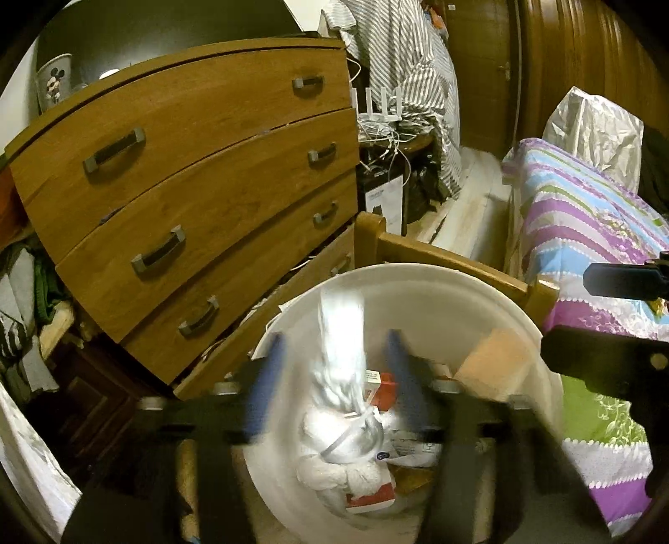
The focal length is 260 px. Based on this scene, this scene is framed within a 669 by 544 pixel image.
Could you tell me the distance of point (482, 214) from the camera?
1251mm

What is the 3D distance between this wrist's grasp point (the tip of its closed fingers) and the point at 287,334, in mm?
92

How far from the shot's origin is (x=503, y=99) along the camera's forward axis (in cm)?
157.8

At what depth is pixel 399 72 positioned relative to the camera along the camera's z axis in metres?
0.925

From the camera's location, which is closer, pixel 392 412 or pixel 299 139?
pixel 392 412

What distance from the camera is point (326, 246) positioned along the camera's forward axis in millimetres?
796

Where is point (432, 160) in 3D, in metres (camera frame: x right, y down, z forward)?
(0.442, -0.535, 1.041)

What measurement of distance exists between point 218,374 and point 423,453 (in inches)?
20.70

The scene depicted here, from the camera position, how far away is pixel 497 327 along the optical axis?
19.8 centimetres

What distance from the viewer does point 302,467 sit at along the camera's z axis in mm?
222

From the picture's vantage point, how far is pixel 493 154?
2005mm

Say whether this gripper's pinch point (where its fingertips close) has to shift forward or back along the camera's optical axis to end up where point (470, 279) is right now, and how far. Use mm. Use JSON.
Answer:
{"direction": "forward", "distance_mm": 81}

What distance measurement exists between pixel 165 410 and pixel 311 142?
61.4 centimetres

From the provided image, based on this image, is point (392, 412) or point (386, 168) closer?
point (392, 412)

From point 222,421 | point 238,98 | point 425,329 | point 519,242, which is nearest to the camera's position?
point 222,421

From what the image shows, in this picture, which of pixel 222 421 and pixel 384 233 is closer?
pixel 222 421

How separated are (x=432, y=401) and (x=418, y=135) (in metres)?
1.168

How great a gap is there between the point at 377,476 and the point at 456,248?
104.1cm

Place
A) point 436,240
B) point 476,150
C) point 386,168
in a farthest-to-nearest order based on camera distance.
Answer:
point 476,150 > point 436,240 > point 386,168

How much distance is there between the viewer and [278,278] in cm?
65.9

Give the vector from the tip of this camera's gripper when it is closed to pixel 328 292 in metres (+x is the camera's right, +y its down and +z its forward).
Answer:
(-0.008, -0.021, 0.096)

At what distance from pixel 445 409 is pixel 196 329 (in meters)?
0.523

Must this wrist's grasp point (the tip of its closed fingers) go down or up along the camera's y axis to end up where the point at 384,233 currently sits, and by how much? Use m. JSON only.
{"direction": "up", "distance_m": 0.086}

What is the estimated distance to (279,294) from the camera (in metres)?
0.662

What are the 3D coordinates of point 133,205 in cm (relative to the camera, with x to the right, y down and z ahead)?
(-31.1, -10.8, 28.8)

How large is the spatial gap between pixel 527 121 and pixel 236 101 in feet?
6.900

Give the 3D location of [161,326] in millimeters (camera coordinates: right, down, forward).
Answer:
(-340, 96, 404)
